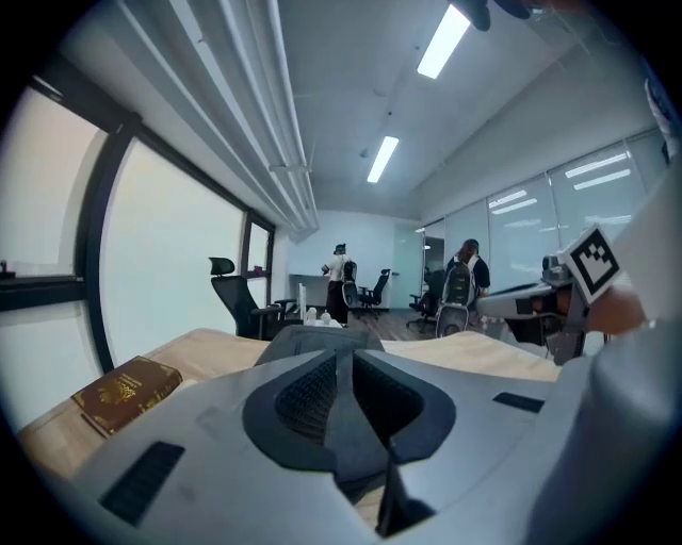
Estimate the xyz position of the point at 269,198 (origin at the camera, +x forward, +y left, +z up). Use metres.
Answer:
(1.813, 0.943, 0.924)

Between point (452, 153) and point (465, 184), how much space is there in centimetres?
63.7

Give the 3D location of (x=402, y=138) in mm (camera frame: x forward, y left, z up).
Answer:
(2123, -956, 2200)

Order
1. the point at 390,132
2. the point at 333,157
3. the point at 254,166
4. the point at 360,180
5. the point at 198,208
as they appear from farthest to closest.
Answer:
the point at 360,180, the point at 333,157, the point at 390,132, the point at 254,166, the point at 198,208

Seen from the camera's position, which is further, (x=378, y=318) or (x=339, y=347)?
(x=378, y=318)

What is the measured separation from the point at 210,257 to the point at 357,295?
7.117 ft

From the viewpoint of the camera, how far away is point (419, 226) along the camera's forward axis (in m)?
3.881

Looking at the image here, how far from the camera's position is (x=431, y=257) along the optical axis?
3.691 metres

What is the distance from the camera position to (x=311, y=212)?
264.3cm

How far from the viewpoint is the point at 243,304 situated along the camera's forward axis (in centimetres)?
134.9

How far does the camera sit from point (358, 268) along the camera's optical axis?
3693 mm

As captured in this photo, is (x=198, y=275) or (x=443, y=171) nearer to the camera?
(x=198, y=275)

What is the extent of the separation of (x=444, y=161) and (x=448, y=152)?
26.4cm

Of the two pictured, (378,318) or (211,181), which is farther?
(378,318)

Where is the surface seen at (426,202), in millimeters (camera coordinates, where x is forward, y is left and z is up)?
(3588, -2060, 1732)

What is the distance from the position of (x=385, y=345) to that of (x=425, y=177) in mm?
3932

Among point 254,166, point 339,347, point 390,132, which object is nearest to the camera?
point 339,347

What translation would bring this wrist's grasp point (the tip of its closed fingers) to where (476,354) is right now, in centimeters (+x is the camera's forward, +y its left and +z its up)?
(36.4, -50.2, -26.8)

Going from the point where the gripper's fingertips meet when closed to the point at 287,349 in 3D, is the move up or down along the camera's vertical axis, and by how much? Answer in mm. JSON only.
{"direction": "down", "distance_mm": 143}

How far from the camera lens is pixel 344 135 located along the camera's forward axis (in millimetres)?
2149

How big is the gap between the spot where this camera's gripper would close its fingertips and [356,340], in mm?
362

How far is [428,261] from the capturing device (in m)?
3.738

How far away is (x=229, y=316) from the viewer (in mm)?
1596

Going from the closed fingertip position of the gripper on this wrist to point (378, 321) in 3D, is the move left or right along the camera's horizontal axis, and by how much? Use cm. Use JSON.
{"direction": "right", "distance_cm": 67.5}

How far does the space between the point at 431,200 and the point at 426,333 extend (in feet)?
9.793

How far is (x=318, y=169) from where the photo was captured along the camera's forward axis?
10.324 feet

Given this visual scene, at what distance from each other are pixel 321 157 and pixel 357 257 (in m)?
2.252
